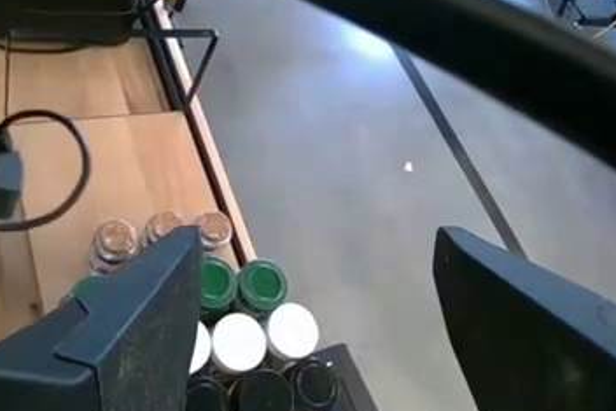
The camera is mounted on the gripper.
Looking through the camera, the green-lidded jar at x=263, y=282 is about 48 centimeters away.
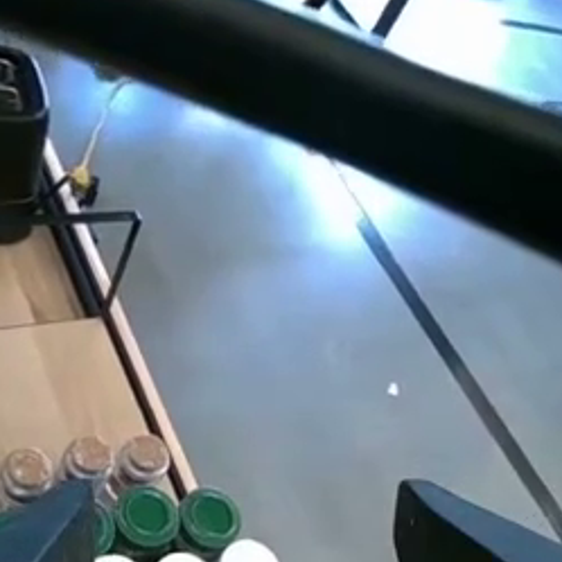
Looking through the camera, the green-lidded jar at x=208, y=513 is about 50 centimeters away.
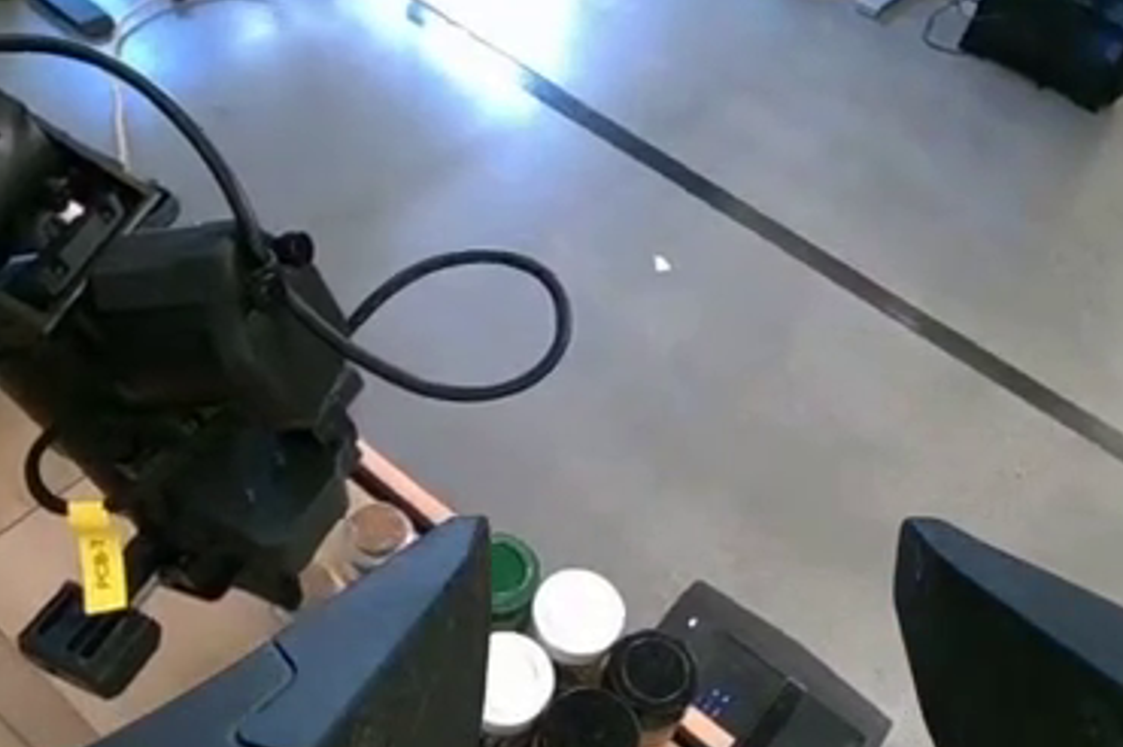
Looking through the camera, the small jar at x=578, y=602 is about 48 centimeters away.
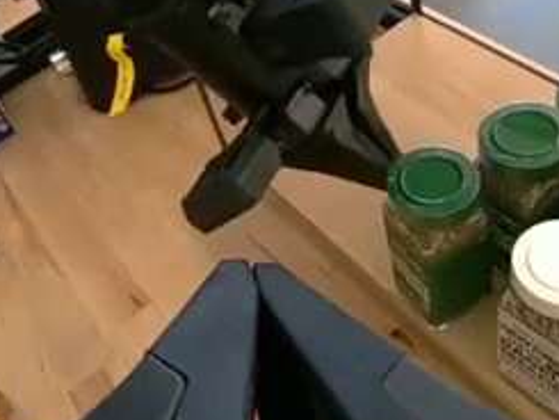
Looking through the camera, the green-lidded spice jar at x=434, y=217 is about 35 centimeters away.
